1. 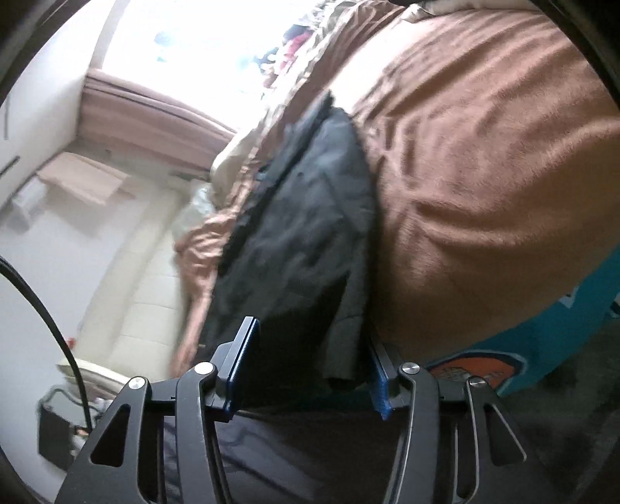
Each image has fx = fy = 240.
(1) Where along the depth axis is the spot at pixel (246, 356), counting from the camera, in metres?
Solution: 0.09
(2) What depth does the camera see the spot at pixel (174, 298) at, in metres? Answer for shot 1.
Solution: 1.29
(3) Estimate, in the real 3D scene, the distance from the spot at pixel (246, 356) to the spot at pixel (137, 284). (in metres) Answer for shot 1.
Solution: 1.58
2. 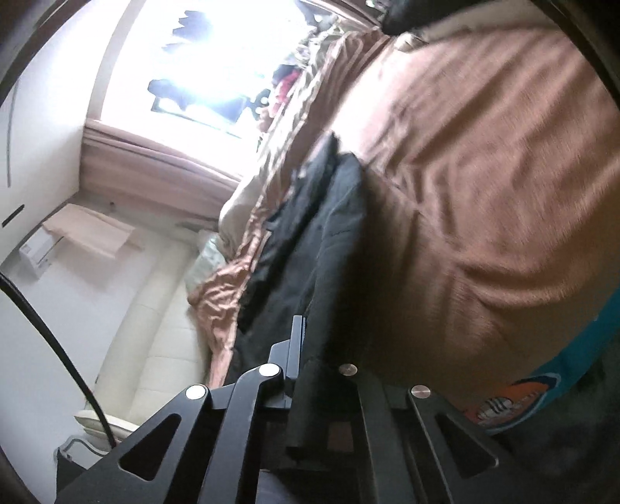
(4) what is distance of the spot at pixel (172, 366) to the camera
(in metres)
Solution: 1.15
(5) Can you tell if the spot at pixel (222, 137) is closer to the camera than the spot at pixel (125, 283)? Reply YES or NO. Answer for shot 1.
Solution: NO.
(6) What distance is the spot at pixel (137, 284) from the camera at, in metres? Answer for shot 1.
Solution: 1.26
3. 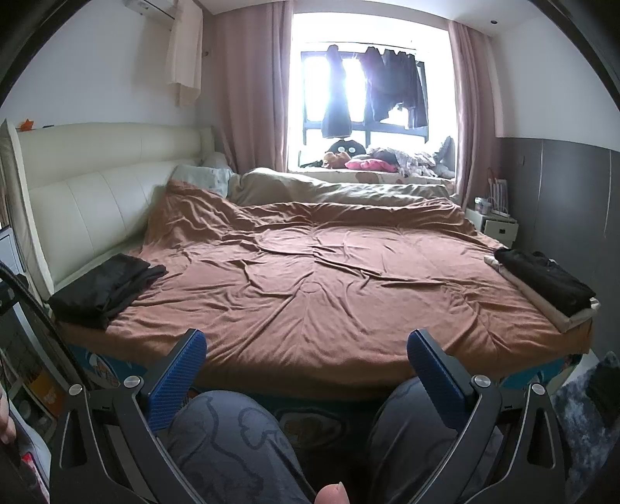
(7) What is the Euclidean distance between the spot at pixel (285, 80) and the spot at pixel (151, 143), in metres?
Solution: 1.12
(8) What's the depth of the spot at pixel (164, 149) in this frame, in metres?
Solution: 1.21
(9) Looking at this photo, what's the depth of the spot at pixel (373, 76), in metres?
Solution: 1.73
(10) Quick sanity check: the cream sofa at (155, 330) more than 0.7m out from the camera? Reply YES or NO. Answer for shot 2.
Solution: YES.
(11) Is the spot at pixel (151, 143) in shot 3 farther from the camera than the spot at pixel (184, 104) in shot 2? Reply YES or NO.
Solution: NO.
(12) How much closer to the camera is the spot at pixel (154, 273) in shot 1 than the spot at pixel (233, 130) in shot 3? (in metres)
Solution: 0.27
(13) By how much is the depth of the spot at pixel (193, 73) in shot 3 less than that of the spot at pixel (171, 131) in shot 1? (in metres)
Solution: 0.37
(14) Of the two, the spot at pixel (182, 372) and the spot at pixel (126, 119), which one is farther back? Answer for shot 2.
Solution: spot at pixel (126, 119)
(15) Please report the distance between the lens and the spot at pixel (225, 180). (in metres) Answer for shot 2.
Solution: 1.77
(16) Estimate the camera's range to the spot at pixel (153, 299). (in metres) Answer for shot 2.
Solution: 1.50
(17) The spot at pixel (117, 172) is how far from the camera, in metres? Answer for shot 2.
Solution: 1.60
